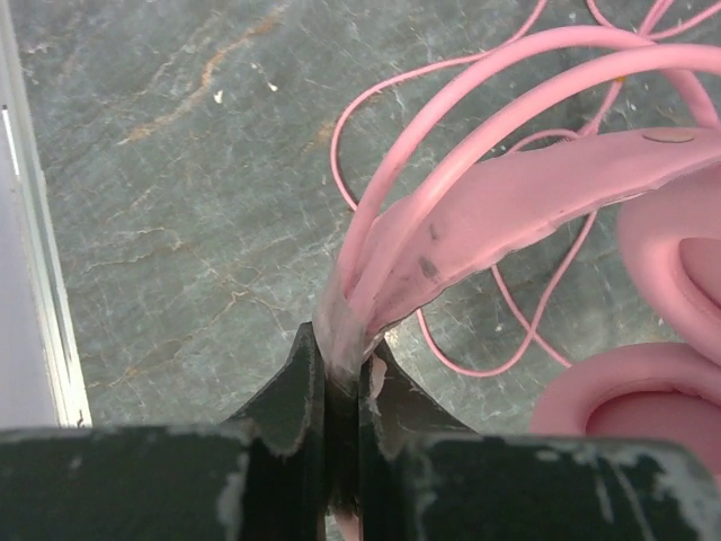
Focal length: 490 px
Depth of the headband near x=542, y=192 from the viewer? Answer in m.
0.118 m
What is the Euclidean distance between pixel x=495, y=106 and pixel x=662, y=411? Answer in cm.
23.6 cm
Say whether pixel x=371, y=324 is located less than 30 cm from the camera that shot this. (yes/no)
Yes
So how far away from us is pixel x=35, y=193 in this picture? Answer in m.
0.455 m
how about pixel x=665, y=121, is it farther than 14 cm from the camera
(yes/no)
Yes
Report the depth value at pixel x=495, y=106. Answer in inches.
14.0 in
